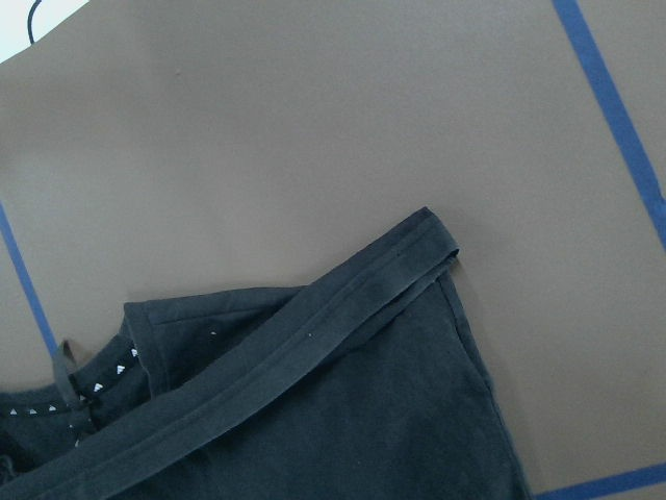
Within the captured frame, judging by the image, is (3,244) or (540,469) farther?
(3,244)

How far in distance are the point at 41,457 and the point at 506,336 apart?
0.354m

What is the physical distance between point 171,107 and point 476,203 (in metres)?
0.206

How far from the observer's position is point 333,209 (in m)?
0.291

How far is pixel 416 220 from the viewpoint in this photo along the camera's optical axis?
0.274 meters

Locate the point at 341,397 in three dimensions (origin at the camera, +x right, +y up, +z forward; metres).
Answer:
(0.005, -0.091, 0.294)

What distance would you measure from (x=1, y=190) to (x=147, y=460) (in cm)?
23.1

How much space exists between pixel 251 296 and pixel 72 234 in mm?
150

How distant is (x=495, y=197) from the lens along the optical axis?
264 millimetres

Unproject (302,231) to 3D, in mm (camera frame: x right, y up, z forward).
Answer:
(-20, 10, 298)

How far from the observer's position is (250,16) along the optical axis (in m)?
0.299

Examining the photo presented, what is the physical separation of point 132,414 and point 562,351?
0.279m

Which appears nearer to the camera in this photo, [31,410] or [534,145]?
[534,145]

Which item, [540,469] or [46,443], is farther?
[46,443]

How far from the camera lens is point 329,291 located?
0.290 meters

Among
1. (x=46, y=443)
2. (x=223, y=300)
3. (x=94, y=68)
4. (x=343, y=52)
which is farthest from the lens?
(x=46, y=443)

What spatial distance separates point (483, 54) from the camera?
0.261 m

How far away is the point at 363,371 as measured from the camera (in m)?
0.289

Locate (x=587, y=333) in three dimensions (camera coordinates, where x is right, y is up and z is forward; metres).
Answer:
(0.134, -0.045, 0.254)

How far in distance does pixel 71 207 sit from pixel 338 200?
20.2 cm

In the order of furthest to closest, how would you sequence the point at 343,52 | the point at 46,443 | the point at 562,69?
the point at 46,443 → the point at 343,52 → the point at 562,69

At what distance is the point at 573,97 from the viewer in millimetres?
249

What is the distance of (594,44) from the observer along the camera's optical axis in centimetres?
24.5
